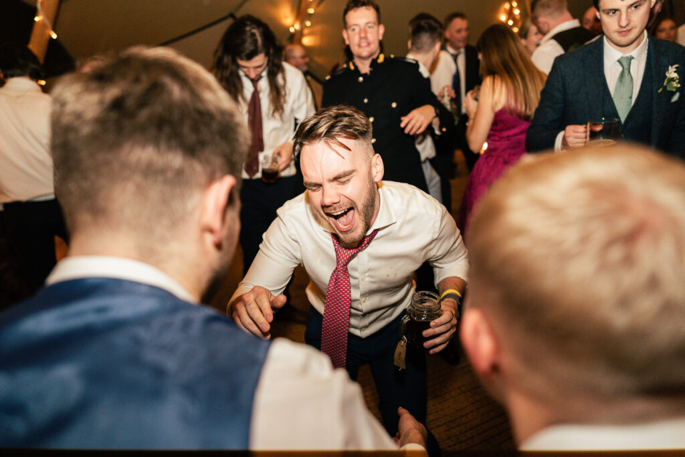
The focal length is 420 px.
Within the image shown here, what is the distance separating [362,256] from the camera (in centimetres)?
181

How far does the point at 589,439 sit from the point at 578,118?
85.7 inches

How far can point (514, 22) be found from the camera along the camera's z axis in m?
7.23

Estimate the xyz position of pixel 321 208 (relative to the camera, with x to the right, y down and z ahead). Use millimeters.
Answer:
(-85, -81, 1714)

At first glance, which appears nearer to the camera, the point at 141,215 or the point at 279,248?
the point at 141,215

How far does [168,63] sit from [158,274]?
36 centimetres

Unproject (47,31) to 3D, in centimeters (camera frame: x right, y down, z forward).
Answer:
(-358, -239, 515)

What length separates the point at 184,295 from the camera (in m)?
0.72

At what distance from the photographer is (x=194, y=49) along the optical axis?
6.32 m

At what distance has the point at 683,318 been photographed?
483 mm

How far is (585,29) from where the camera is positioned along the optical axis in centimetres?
347

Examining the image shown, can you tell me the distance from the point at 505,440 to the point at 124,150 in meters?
2.21

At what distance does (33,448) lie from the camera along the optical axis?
55 cm

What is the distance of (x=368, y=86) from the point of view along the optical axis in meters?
2.91

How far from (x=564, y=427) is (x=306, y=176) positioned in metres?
1.32

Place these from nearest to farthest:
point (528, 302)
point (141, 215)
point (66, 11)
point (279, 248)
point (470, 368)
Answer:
point (528, 302), point (141, 215), point (279, 248), point (470, 368), point (66, 11)

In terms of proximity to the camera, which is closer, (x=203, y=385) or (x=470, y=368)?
(x=203, y=385)

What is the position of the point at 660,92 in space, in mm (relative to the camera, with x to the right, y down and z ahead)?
(1598, -685, 2131)

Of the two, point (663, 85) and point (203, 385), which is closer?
point (203, 385)

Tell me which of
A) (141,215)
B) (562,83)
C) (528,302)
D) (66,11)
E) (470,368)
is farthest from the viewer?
(66,11)

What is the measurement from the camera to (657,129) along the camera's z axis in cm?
216

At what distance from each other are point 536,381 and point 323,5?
705 centimetres

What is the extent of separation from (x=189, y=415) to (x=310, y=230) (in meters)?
1.30
